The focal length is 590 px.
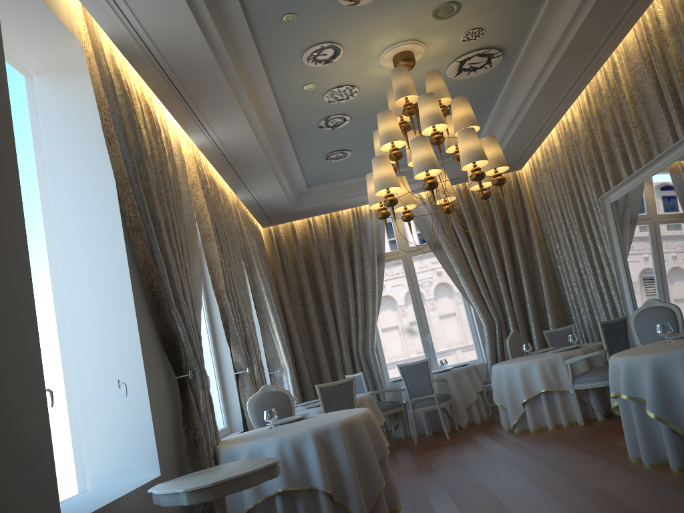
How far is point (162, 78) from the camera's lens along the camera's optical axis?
5.30m

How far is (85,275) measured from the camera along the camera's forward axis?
4.51 meters

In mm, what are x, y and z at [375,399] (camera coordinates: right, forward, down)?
(541, 9503, 2288)

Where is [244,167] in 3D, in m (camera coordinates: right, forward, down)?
(-1.30, 7.88, -1.18)

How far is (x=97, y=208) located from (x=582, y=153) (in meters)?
6.66

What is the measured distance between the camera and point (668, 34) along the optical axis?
598cm

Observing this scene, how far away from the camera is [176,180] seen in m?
6.02

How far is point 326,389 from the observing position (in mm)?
6517

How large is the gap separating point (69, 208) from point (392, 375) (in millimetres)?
13675

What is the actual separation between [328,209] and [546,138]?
3919 mm

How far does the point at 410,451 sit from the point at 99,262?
15.8 feet

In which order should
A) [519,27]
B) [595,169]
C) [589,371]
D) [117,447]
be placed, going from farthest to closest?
[595,169]
[589,371]
[519,27]
[117,447]

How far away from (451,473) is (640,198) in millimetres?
3762

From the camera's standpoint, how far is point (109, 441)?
4.28 m

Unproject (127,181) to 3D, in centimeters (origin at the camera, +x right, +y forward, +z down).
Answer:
(-165, 456, -58)

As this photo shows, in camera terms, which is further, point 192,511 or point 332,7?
point 332,7

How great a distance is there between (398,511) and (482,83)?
524cm

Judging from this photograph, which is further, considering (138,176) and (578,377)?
(578,377)

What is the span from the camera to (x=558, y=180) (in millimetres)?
9749

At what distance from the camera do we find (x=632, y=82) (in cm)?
697

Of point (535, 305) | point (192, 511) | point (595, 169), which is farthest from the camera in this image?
point (535, 305)

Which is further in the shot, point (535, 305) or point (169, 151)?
point (535, 305)

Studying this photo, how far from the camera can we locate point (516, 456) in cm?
593
